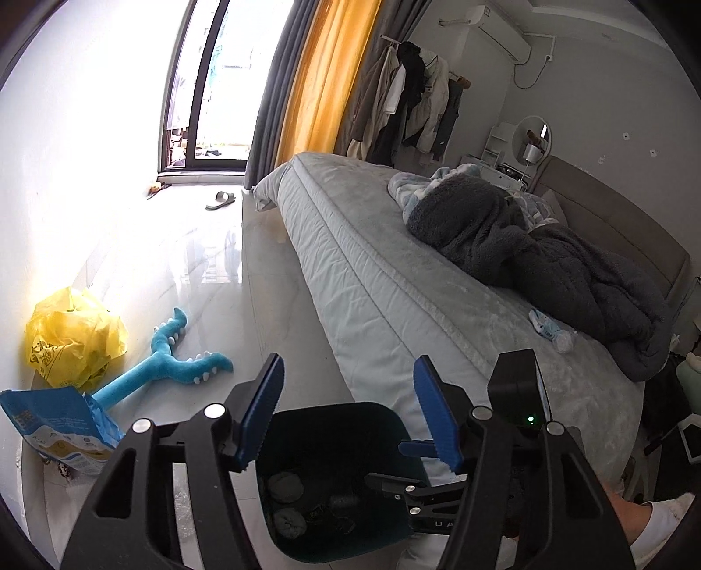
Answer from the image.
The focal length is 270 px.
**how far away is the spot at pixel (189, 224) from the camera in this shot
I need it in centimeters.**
~120.2cm

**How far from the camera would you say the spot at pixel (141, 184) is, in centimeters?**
~125.2cm

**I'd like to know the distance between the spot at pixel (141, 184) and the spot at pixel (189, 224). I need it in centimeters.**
~60.9cm

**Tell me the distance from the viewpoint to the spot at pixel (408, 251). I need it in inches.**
~18.7in

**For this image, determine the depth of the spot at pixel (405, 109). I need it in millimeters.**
~1557mm

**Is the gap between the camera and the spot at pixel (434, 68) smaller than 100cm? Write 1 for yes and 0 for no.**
0

